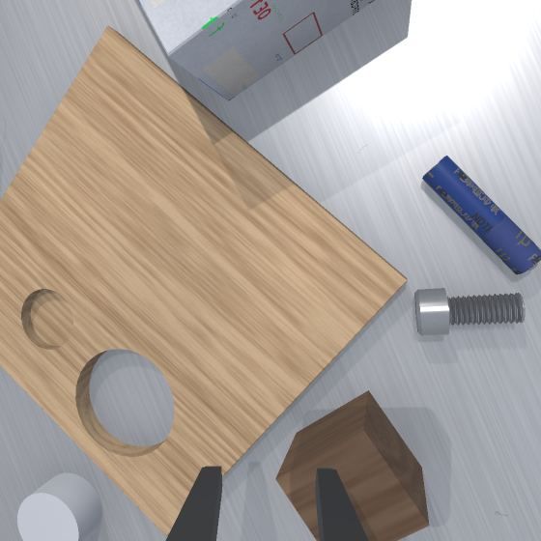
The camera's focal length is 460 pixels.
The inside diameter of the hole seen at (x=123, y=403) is 5cm.
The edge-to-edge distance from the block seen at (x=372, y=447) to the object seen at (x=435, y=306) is 3cm.
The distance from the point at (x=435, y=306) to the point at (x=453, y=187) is 4cm.
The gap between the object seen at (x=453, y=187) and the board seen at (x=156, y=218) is 3cm.
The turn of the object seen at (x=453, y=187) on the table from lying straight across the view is 46 deg.
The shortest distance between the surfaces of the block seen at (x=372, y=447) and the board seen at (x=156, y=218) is 1cm.
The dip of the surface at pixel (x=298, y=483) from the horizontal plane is 0 deg.
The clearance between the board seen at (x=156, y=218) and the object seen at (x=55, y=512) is 2cm.
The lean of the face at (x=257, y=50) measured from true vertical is 0 deg.
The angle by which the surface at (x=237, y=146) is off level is 1 deg.
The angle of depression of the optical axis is 74 deg.
